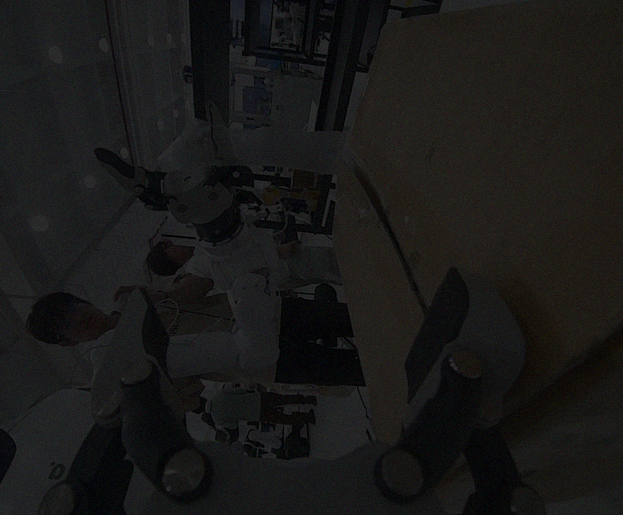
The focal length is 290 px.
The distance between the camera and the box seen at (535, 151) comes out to 93 mm.
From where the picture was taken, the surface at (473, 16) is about 136 mm away.
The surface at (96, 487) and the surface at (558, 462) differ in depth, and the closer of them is the surface at (96, 487).
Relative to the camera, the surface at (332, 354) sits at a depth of 994 mm.
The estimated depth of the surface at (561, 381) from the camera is 77 mm.
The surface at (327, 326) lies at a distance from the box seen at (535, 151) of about 990 mm.
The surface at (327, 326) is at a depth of 1040 mm.
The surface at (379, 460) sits 54 mm from the camera.
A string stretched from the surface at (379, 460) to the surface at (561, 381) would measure 61 mm.
